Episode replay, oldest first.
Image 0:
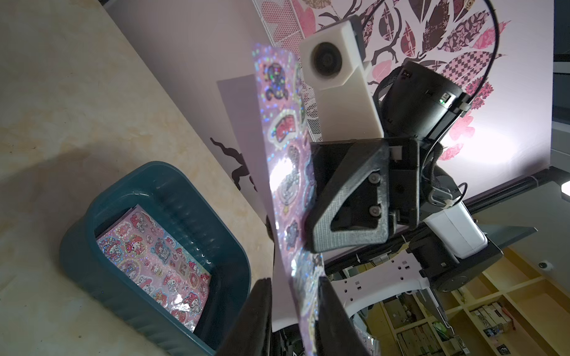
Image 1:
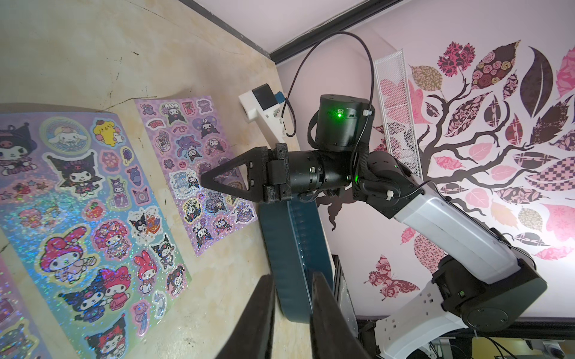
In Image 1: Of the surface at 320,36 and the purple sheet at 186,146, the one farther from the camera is the surface at 320,36.
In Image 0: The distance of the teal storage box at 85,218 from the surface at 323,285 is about 8.7 inches.
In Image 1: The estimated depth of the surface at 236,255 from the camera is 11.1 inches.
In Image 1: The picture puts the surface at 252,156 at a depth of 9.5 inches.
